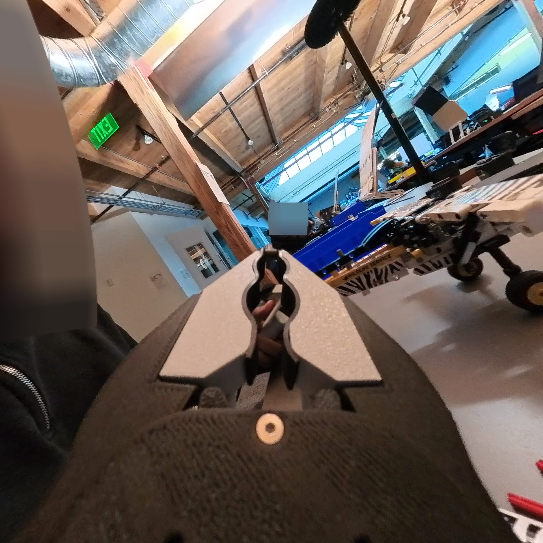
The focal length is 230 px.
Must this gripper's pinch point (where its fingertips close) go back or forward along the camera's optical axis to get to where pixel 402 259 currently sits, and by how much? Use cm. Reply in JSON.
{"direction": "forward", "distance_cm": 5.9}

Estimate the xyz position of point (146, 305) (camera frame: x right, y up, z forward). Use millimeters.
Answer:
(-2330, -627, 4260)

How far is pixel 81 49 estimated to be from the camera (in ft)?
5.179

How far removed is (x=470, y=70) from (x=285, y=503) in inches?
307.43

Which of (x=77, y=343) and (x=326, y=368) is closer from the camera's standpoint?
(x=326, y=368)

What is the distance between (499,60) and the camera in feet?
14.656

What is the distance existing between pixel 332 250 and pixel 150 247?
4.382 metres

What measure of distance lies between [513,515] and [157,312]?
189.11 inches

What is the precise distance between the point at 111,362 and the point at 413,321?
1.265ft

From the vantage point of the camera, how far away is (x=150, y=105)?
79.17 inches

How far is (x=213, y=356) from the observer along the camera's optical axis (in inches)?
2.74

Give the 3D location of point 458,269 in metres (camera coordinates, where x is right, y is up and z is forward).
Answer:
(0.206, 0.002, 0.251)

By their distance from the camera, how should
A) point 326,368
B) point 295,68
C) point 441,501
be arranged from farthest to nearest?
point 295,68 > point 326,368 > point 441,501

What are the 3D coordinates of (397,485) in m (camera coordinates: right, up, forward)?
(0.023, -0.040, 0.042)

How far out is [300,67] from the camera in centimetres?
416.1

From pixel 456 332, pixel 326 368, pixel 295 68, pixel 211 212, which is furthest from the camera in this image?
pixel 295 68

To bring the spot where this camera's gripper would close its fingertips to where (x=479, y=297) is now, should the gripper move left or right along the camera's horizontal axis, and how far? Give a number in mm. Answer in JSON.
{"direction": "right", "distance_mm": 204}

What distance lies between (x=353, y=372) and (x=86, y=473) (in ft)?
0.215

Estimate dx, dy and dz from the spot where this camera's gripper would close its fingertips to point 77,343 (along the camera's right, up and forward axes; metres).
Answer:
(-0.251, -0.108, 0.143)

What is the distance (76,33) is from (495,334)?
325.2 cm

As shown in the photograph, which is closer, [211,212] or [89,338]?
[89,338]

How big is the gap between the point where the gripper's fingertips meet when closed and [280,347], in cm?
20.4

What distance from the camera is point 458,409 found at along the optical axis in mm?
144

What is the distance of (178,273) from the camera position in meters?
4.481

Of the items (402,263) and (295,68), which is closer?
(402,263)

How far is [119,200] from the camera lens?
382.7 cm

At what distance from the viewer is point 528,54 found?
4.159 m
